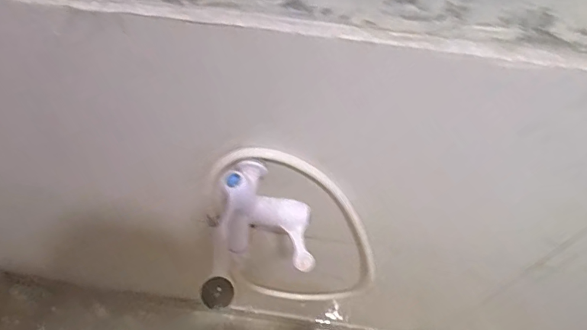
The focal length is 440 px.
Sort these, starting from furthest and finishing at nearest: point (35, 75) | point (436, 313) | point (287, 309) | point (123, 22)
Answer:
point (287, 309), point (436, 313), point (35, 75), point (123, 22)

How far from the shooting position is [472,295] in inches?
41.57

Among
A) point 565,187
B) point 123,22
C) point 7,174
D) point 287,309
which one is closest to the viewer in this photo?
point 123,22

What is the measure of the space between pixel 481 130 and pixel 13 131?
73.5cm

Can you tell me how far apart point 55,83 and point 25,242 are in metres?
0.702

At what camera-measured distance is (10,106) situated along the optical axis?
616 millimetres

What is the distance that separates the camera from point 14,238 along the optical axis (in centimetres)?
105.3

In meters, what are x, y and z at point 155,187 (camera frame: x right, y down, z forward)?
(-0.243, 0.039, 0.771)

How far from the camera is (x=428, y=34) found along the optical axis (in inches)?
15.60

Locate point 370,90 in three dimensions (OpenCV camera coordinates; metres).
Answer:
(0.111, -0.108, 0.631)

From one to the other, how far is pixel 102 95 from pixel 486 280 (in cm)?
88.8

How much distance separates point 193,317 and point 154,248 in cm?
43.0

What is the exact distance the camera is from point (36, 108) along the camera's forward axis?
61.1 centimetres

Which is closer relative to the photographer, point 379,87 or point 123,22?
point 123,22

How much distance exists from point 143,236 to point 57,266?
449 millimetres

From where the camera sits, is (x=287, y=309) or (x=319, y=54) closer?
(x=319, y=54)

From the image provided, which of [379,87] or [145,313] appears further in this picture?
[145,313]

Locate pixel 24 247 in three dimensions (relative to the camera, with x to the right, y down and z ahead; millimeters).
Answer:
(-673, 207, 1094)

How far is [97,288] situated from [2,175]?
2.019ft

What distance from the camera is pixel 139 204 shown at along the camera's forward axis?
825 mm

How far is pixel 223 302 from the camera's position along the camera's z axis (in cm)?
82.2

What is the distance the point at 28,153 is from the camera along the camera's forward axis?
2.422 ft

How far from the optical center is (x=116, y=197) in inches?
32.70
